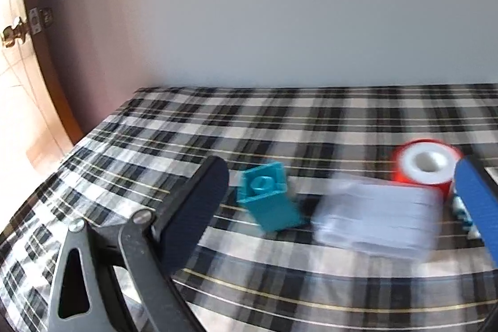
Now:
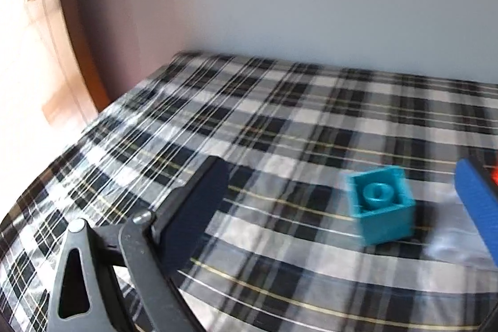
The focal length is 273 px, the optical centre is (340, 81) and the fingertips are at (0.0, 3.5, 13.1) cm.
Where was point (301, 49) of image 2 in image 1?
[239, 76]
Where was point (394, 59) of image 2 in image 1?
[328, 74]
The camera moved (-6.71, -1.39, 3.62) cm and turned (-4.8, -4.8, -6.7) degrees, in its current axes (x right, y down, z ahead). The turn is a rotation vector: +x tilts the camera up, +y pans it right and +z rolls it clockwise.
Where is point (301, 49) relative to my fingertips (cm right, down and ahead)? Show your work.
Match in image 1: (239, 76)
Lens distortion: too large to triangulate
Estimated depth ≈ 37.2 cm
Right of the camera = (x - centre x) · depth / focal length = (301 - 340) · 37.2 / 273 = -5.3 cm
Down from the camera = (y - centre y) · depth / focal length = (49 - 81) · 37.2 / 273 = -4.4 cm
From the fingertips = (right, down, depth) - fingertips = (-5.3, -4.4, 37.2) - (0.0, 3.5, 13.1) = (-5.3, -7.9, 24.1) cm
If I closed now, would that point be between the fingertips? no
